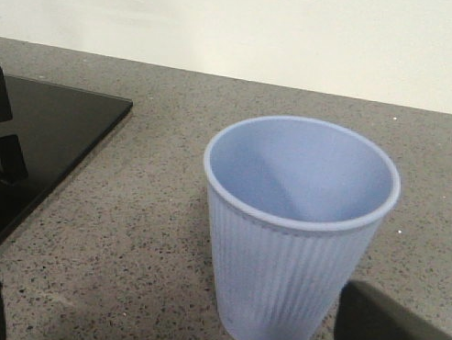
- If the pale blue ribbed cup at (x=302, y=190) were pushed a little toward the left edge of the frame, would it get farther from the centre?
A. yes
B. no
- B
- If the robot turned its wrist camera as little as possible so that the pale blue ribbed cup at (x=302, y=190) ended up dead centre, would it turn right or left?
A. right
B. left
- A
